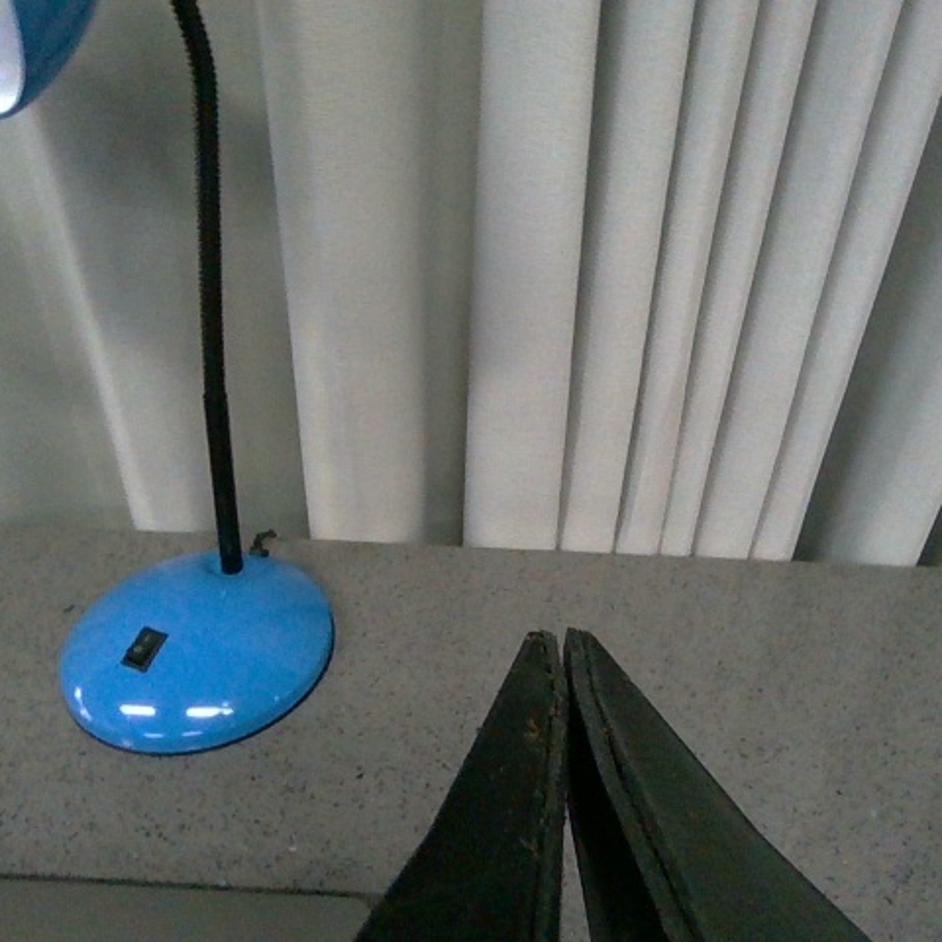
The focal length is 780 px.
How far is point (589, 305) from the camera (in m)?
0.404
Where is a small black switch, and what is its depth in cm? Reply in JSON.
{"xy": [148, 642], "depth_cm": 37.8}
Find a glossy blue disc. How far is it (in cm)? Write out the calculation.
Pixel: (191, 656)
Edges: (61, 686), (329, 619)
Size in the image = sqrt((329 - 61)^2 + (686 - 619)^2) = 276 px
True size: about 13.6 cm
Distance = focal length * true size / size in the image = 780 * 13.6 / 276 = 38.4 cm
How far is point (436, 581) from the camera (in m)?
0.476
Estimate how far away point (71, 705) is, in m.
0.379
